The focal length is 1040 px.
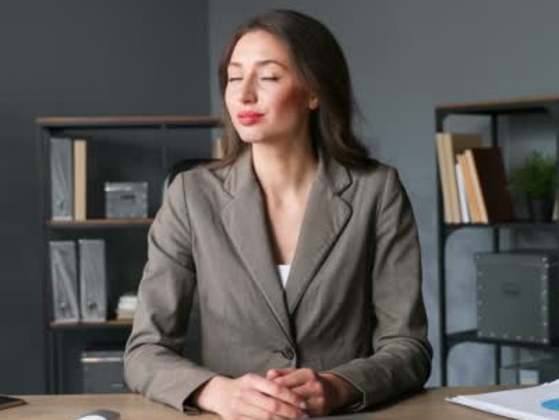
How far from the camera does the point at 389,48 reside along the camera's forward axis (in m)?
4.37

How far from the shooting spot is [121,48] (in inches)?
190

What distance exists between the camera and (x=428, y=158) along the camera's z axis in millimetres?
4209

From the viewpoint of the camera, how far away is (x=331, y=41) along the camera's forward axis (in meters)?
1.97

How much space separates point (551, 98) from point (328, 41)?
1.69 metres

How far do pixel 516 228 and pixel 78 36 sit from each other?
2.22 m

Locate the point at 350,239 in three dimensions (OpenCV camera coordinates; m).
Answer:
(0.13, 0.05, 1.94)

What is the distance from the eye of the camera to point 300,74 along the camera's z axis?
1.91 m

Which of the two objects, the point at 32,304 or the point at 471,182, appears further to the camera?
the point at 32,304

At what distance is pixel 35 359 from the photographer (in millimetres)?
4585

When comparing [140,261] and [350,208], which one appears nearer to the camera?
[350,208]

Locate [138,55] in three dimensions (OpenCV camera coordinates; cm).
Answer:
(-66, -72, 488)

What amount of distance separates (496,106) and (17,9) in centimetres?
219

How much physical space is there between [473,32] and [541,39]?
1.04 ft

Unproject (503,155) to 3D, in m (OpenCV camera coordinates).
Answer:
(0.85, -0.21, 3.97)

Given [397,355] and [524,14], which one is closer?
[397,355]

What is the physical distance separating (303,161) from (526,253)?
1.86 metres

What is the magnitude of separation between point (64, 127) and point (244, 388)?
300 cm

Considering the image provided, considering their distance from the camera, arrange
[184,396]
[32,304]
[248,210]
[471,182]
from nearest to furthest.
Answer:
[184,396] → [248,210] → [471,182] → [32,304]

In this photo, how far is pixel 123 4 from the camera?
15.9 feet

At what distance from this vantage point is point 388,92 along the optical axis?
4.37m

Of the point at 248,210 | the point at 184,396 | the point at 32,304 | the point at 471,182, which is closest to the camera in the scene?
the point at 184,396

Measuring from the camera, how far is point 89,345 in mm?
4432
